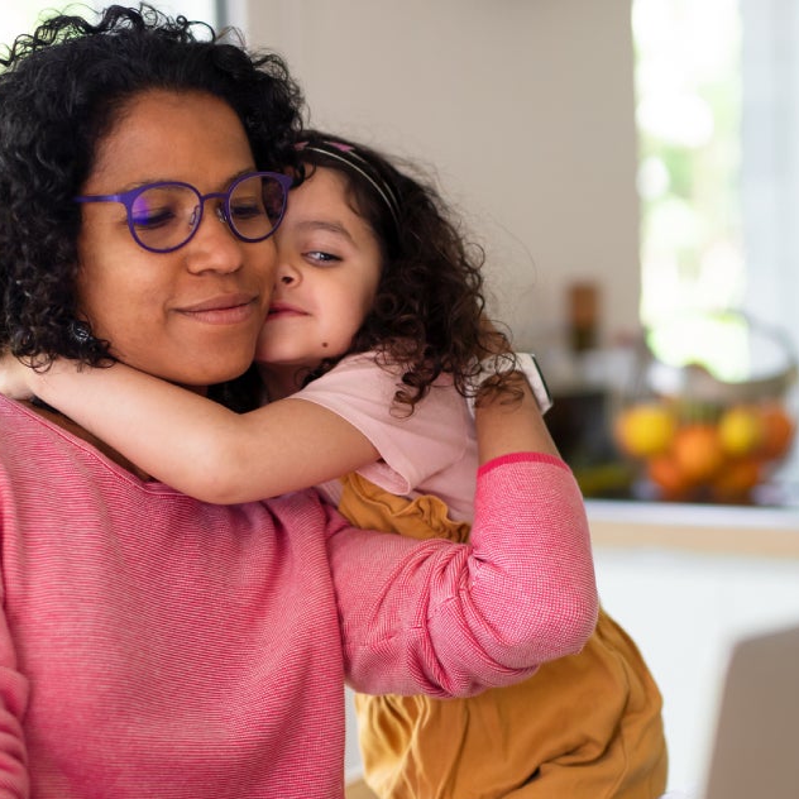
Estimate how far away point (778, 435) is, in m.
2.773
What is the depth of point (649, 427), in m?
2.809
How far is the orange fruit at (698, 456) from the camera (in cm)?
276.0
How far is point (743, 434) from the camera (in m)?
2.752
